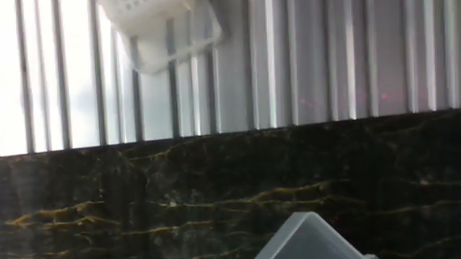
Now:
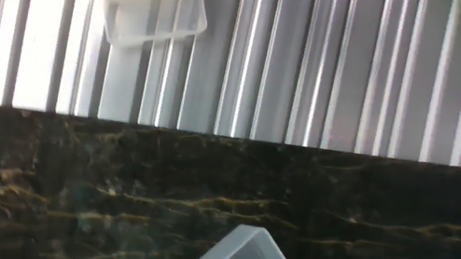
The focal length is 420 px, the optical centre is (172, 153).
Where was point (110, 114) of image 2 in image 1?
[155, 134]
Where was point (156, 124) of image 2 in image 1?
[199, 133]
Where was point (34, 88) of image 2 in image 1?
[86, 128]
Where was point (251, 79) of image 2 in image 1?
[280, 67]
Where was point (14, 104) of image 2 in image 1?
[73, 146]
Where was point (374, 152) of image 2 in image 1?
[432, 107]
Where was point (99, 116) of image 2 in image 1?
[145, 139]
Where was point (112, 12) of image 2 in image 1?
[133, 45]
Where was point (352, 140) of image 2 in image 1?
[403, 101]
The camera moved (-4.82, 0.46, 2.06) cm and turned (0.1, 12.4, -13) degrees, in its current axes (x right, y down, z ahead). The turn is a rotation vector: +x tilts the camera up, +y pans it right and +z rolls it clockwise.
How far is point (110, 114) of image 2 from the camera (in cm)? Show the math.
Same point in image 1: (155, 134)
Lens distortion: small
Without the rotation = (155, 134) rotated by (-0.1, -12.4, 13) degrees = (67, 120)
Shift in x = 67 - 110 = -43 px
Pixels from centre = 67 - 172 = -105 px
Depth = (focal length · move right - pixels from centre · move ahead) / shift = (420 · (-4.82) - (-105) · 2.06) / (-43) = (-2024.4 - (-216.3)) / (-43) = -1808.1 / (-43) = 42.0 cm
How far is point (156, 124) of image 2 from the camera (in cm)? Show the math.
Same point in image 1: (199, 133)
Lens distortion: small
Without the rotation = (199, 133) rotated by (-0.1, -12.4, 13) degrees = (112, 130)
Shift in x = 112 - 156 = -44 px
Pixels from centre = 112 - 172 = -60 px
Depth = (focal length · move right - pixels from centre · move ahead) / shift = (420 · (-4.82) - (-60) · 2.06) / (-44) = (-2024.4 - (-123.6)) / (-44) = -1900.8 / (-44) = 43.2 cm
